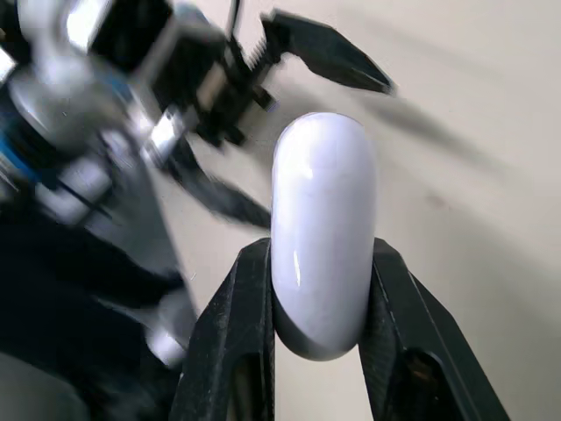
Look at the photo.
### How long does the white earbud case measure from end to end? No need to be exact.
5 cm

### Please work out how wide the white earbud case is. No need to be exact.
2 cm

